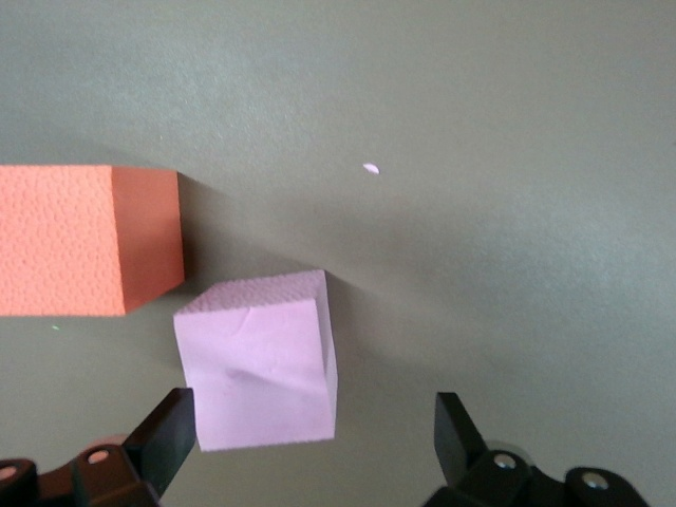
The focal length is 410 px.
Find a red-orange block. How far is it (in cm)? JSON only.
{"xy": [90, 232], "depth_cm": 15.8}
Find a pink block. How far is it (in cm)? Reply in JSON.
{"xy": [255, 338], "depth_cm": 16.9}
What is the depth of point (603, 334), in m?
0.227
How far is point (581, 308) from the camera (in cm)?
22.5
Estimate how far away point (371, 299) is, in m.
0.225
